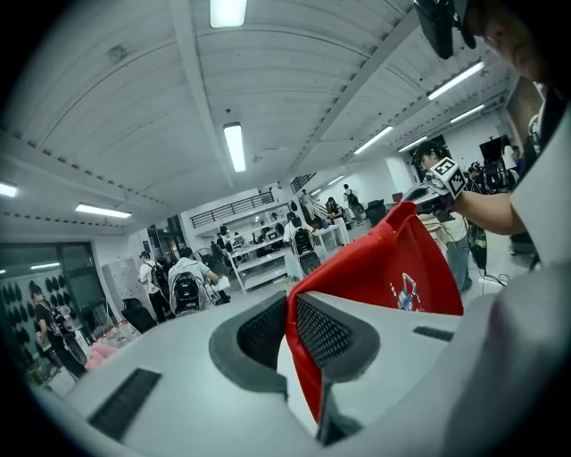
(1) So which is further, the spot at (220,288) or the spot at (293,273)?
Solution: The spot at (293,273)
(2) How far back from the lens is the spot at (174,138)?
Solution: About 1.25 m
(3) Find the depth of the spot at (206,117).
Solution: About 1.07 m
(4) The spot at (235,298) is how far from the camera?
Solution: About 2.90 m
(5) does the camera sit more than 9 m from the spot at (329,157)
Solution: No
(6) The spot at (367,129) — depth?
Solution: About 2.69 m
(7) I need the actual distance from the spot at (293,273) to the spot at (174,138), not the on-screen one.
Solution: About 3.02 m
